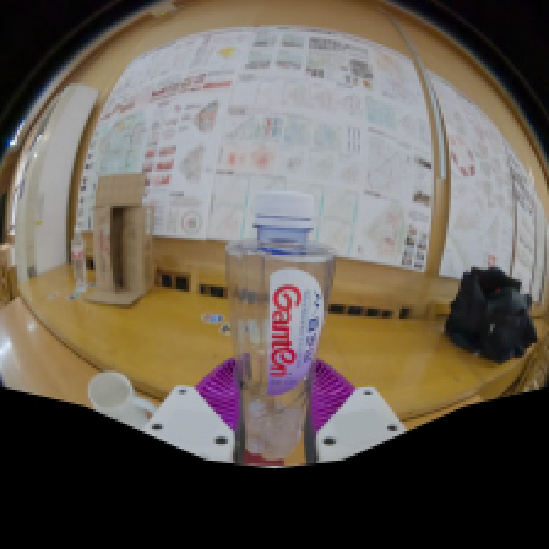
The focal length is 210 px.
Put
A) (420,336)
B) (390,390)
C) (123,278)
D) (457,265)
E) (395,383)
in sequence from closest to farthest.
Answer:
(390,390) → (395,383) → (420,336) → (123,278) → (457,265)

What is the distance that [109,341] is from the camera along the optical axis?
0.360m

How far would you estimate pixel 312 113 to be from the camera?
23.19 inches

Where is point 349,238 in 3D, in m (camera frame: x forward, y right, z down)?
(0.689, 0.251, -0.118)

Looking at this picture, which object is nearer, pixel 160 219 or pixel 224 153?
pixel 224 153

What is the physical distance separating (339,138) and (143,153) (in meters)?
0.764

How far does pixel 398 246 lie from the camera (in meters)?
0.685

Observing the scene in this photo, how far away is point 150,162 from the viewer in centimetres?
65.7

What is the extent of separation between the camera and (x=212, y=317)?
587mm

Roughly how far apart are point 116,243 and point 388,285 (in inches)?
38.93

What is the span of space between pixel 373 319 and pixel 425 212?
462 millimetres

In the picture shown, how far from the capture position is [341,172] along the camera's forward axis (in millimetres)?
638

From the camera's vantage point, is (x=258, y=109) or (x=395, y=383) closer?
(x=395, y=383)

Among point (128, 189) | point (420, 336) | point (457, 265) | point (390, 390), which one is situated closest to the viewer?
point (390, 390)

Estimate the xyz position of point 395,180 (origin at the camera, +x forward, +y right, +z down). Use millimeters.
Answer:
(626, 434, -336)

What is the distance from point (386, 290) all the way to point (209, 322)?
24.82 inches

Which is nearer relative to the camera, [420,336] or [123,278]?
[420,336]

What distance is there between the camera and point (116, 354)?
13.14 inches

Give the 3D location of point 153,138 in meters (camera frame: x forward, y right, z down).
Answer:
(0.630, -0.495, -0.551)

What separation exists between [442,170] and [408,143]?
0.195 meters

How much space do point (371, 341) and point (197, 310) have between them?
0.522 meters

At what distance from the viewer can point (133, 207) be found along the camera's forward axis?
1.793 feet

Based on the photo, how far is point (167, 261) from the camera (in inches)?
30.18
